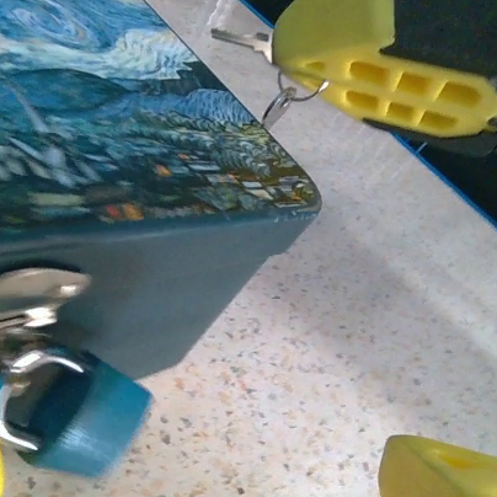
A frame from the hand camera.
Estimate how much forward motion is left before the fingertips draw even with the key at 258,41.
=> Roughly 10.0 cm ahead of the tips.
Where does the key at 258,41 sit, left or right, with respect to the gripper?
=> Right for the key at 258,41.
